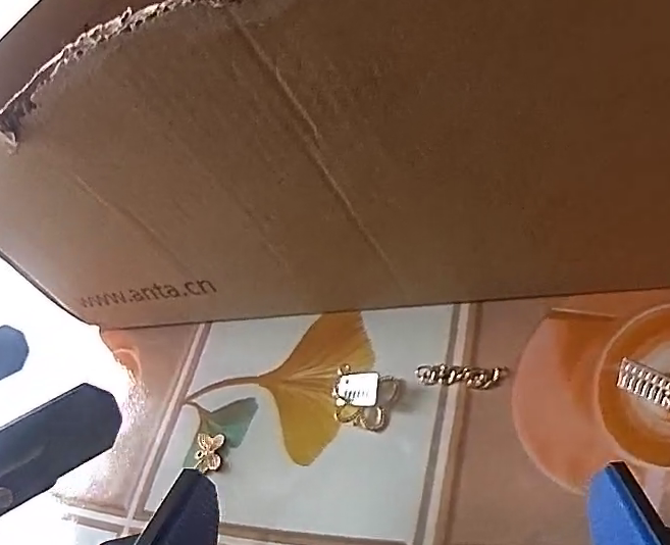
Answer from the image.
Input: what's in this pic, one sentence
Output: A brown cardboard box with a ragged torn edge stands over a patterned surface with a few small metallic trinkets lying on it.
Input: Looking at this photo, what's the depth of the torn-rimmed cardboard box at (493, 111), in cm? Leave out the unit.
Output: 11.7
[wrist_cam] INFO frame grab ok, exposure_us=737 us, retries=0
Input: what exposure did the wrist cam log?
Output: 737 us
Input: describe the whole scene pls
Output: A brown cardboard box fills the upper part of the view, standing on a glossy tiled-pattern surface decorated with yellow and green leaf shapes and orange circles. Several small gold or silver-toned pieces lie in front of it, including a short chain-like one. Dark gripper parts show along the left and bottom, with a blue and black one at the lower right.
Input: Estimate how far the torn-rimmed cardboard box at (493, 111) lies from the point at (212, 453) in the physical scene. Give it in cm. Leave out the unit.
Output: 13.0
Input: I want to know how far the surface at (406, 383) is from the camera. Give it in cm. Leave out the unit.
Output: 16.9
